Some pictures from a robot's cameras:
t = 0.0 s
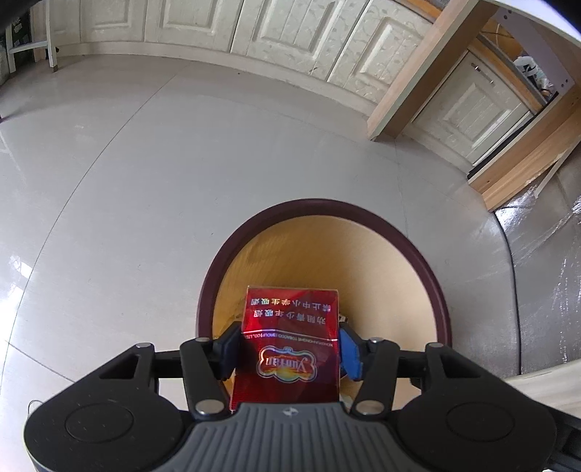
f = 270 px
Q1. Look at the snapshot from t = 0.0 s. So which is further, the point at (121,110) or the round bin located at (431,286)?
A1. The point at (121,110)

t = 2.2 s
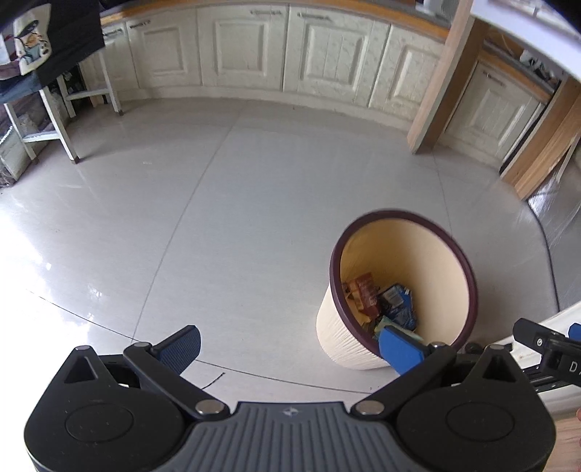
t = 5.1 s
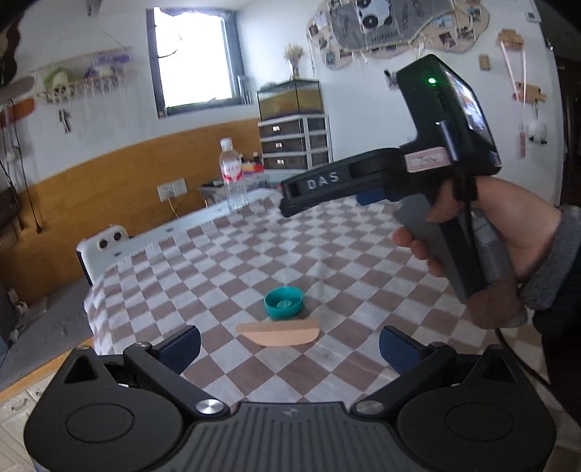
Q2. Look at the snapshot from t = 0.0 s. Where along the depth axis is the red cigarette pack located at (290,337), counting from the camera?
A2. 5.3 inches

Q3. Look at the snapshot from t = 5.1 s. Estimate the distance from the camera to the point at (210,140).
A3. 55.4 inches

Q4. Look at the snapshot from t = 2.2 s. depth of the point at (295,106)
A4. 38.1 inches

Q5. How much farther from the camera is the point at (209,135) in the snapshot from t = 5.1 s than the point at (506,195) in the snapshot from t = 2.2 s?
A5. 20.6 inches

